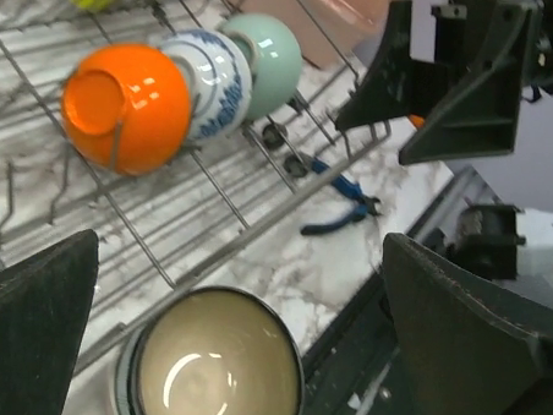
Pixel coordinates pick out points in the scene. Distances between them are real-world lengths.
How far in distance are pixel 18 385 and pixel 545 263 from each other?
55.5 cm

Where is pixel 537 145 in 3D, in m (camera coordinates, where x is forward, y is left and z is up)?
(0.793, -0.429, 0.103)

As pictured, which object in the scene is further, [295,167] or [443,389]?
[295,167]

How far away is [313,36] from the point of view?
0.71 meters

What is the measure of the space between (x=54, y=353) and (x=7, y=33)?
1.561ft

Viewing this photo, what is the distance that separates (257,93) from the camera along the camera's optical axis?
0.49 m

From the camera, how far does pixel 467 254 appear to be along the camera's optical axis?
1.829 ft

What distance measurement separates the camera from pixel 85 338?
15.47 inches

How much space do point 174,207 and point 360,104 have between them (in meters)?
0.22

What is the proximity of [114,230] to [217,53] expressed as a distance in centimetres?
19.3

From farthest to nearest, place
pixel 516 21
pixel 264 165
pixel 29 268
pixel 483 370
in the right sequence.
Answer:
pixel 264 165, pixel 516 21, pixel 29 268, pixel 483 370

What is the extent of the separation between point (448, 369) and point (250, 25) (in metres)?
0.46

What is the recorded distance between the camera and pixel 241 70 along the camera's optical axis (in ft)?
1.49

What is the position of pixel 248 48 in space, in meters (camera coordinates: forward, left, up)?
(0.479, 0.028, 0.162)

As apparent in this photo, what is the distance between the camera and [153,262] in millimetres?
429

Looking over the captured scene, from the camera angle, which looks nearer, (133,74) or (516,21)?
(516,21)

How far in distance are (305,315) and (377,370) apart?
0.11 m

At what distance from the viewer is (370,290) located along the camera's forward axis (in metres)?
0.60

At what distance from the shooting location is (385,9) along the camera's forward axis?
0.65 metres

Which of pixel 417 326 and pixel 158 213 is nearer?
pixel 417 326

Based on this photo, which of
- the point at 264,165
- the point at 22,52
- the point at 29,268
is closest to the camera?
the point at 29,268

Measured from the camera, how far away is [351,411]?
19.94 inches

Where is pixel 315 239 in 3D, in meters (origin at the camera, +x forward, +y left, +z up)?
(0.589, -0.046, -0.038)
